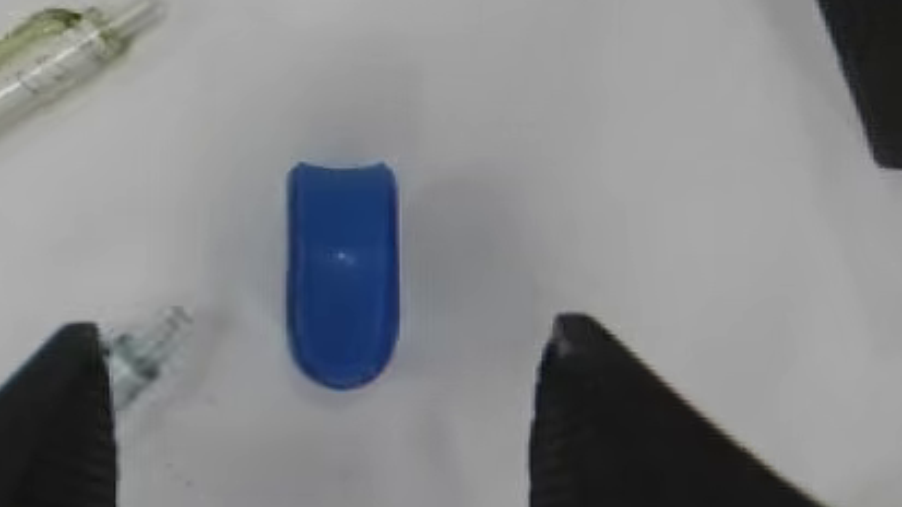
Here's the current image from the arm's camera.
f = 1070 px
(1) From the camera, how far is the sharpener?
Solution: Roughly 7.2 inches from the viewpoint.
(2) How wide is the sharpener, for grasping purposes?
Solution: Roughly 0.8 inches.
(3) Give an estimate of the overall length of the sharpener.
Solution: Looks like 1.5 inches.
